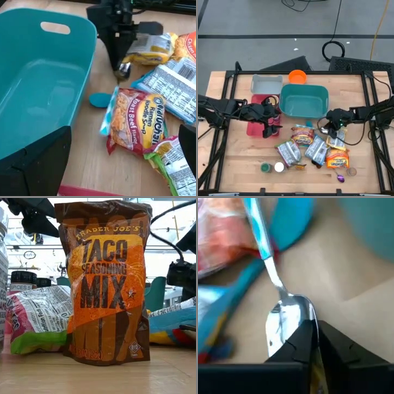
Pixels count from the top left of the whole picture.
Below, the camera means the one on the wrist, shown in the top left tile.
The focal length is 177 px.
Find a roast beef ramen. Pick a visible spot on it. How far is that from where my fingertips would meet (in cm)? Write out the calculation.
Where the fingertips would meet: pixel (124, 130), depth ≈ 11.0 cm
Roast beef ramen: pixel (134, 121), depth ≈ 29.2 cm
Ahead = object depth - fingertip depth = 29.2 - 11.0 = 18.2 cm
Right of the fingertips ≈ 3.5 cm
Down from the fingertips ≈ 1.6 cm
Straight-line distance = √(ahead² + right² + down²) = √(18.2² + 3.5² + 1.6²) = 18.6 cm
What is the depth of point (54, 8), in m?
0.531
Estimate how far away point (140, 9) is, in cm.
54.5
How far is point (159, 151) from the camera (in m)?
0.256
